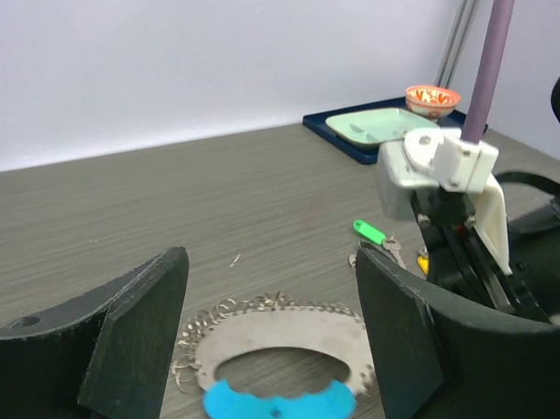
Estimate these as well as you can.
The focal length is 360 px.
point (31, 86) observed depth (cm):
53.2
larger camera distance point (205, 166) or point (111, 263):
point (205, 166)
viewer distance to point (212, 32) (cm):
60.9
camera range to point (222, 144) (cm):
65.7
